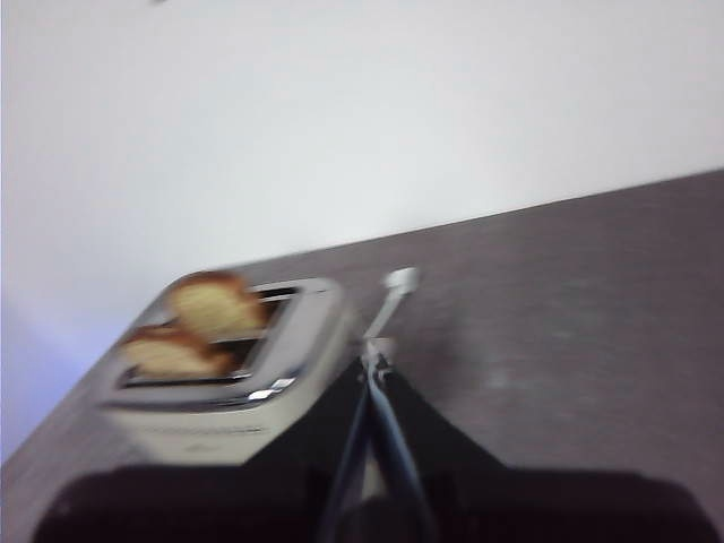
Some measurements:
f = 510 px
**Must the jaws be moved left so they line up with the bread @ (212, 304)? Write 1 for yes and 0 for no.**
1

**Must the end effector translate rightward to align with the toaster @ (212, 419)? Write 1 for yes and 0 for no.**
0

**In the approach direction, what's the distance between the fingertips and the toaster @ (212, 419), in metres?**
Estimated 0.224 metres.

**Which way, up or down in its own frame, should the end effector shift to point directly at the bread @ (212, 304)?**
It's down in the gripper's frame.

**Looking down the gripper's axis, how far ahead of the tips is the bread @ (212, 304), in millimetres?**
330 millimetres along the approach axis.

